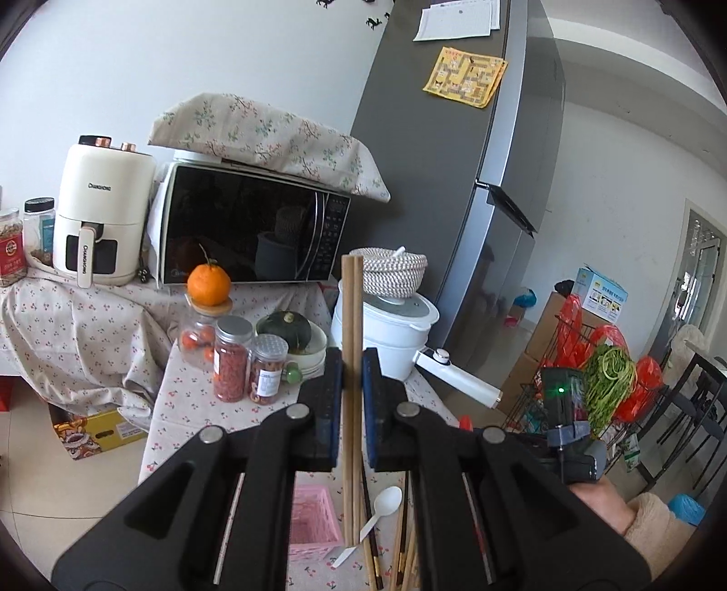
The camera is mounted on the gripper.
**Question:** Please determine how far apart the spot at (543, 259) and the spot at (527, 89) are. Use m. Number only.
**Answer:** 2.345

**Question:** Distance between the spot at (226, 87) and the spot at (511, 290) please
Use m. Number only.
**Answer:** 1.391

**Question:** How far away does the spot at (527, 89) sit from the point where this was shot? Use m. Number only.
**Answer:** 0.544

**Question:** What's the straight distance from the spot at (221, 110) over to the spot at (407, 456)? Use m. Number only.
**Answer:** 0.551

